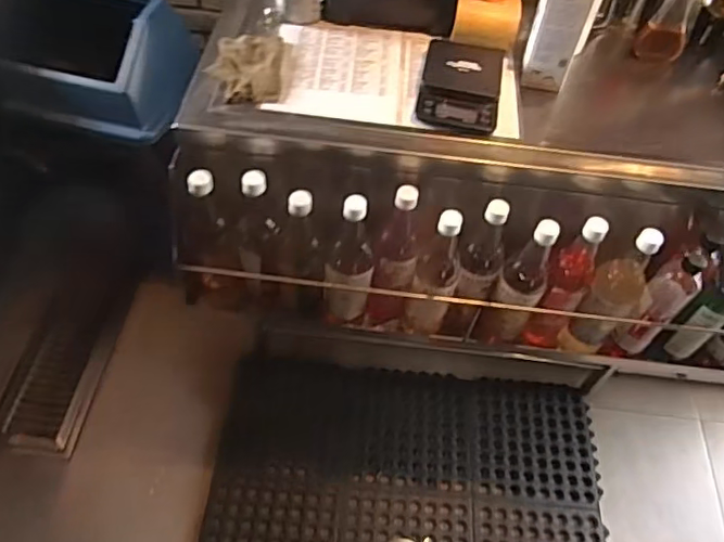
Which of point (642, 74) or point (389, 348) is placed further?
point (389, 348)

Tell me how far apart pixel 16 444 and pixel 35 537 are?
0.225 meters

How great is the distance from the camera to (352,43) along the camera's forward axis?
102.2 cm

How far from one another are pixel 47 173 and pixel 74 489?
0.730 m

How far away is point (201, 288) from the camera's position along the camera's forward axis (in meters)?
1.093

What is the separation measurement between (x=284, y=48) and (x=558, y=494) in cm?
115.8

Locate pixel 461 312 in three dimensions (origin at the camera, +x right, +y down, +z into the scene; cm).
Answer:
(17.9, 7.5, 108.4)

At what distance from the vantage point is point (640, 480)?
4.828 feet

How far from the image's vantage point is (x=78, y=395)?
148.1 centimetres

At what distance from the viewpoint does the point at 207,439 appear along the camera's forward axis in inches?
56.31

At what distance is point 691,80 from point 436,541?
3.570ft

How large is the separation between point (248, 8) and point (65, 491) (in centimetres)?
110.9

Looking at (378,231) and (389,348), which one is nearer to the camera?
(378,231)

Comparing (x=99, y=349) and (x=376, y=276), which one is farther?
(x=99, y=349)

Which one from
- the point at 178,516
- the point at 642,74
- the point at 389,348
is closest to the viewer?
the point at 642,74

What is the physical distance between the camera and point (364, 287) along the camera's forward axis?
100.4 cm

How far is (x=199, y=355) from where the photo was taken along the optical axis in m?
1.504

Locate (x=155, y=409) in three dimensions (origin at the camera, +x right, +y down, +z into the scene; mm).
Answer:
(-500, 336, 1466)

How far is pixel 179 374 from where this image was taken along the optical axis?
4.904ft

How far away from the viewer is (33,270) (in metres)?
1.458

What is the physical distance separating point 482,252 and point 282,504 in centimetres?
77.8

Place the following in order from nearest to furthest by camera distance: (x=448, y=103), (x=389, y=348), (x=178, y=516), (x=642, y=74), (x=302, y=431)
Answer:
1. (x=448, y=103)
2. (x=642, y=74)
3. (x=178, y=516)
4. (x=302, y=431)
5. (x=389, y=348)

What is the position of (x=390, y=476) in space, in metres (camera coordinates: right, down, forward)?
(0.066, 0.481, 1.413)
